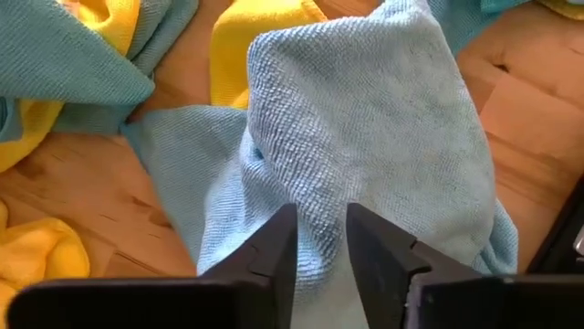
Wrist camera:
what's the in-plane offset to the teal microfiber towel at pixel (358, 132) from the tool tip's line
I need it in centimetres. 1.7 cm to the right / 2.2 cm up
what's the in-plane offset to the yellow microfiber towel at pixel (252, 17) from the tool tip's line
I need it in centimetres. 4.2 cm to the left / 7.8 cm up
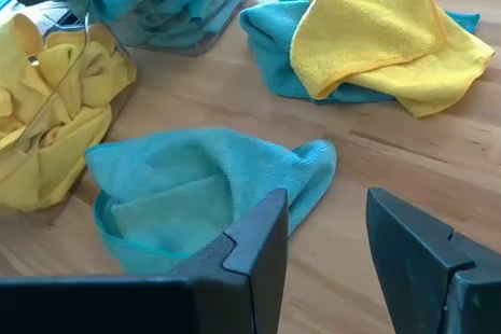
what's the in-plane offset to the yellow towel at pixel (379, 41) from the tool tip's line
I need it in centimetres. 6.2 cm to the right / 3.0 cm up
what's the in-plane offset to the teal towel at pixel (268, 19) from the tool tip's line
I need it in centimetres. 4.2 cm to the left / 4.8 cm up
